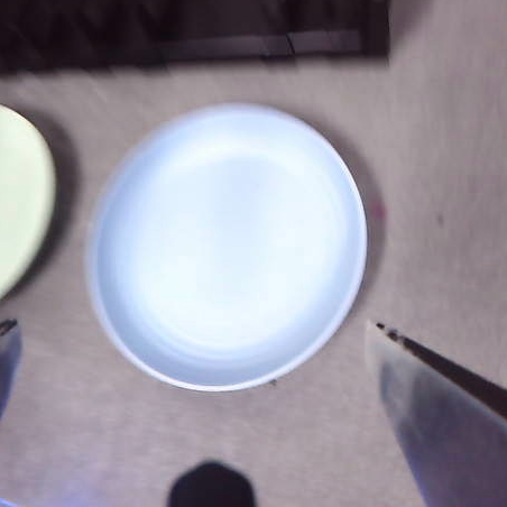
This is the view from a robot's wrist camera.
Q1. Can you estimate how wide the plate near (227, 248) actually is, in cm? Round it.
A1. About 20 cm, judging by the image.

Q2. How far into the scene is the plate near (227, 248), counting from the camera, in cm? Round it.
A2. Its depth is about 37 cm.

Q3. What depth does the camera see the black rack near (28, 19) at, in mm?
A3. It's about 439 mm away.

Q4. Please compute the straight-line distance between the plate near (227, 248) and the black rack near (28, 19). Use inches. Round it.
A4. I'd say 11 in.

